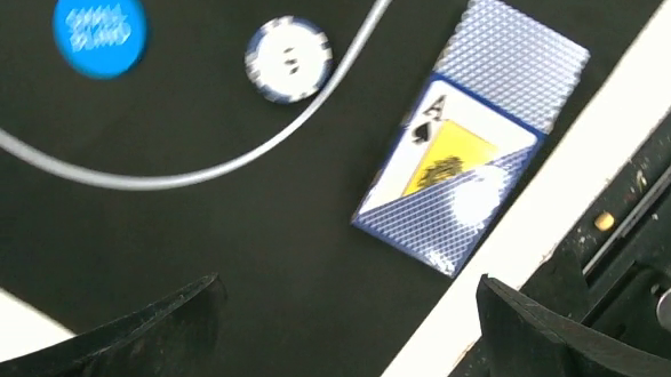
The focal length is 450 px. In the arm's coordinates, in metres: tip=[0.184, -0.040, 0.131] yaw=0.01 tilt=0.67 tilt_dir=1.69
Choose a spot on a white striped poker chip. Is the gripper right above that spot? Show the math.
White striped poker chip: pixel (288, 51)
Where the gripper would land: (374, 232)
Error right in the image ≈ -0.043 m
Error up in the image ≈ 0.094 m
Image right, in the arm's axes = (cos(yaw), sin(yaw)) = (cos(0.01), sin(0.01)) = (1.000, 0.010)
Image up, in the arm's axes = (-sin(yaw), cos(yaw)) = (-0.010, 1.000)
Move = error right × image right + error up × image up = -0.043 × (1.000, 0.010) + 0.094 × (-0.010, 1.000) = (-0.044, 0.094) m
Goal = tip + move = (0.184, -0.040) + (-0.044, 0.094) = (0.140, 0.054) m
Distance to move = √((-0.044)² + 0.094²) = 0.104 m
Lined up (within 0.02 m)? 0.104 ≥ 0.02, so no
